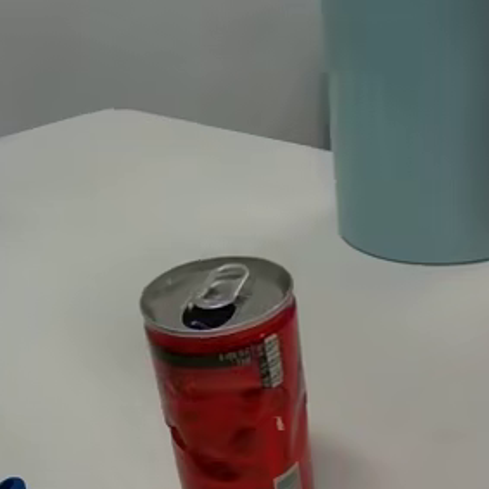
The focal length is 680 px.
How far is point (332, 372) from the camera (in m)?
0.359
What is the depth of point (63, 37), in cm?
143.1
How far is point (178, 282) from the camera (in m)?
0.243
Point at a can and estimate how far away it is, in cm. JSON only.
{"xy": [230, 406], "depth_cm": 22.2}
